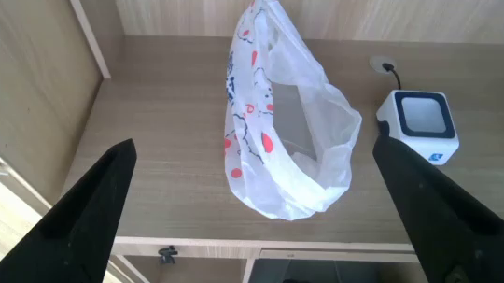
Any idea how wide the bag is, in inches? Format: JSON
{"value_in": 7.8}
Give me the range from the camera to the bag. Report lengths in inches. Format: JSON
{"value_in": 21.7}
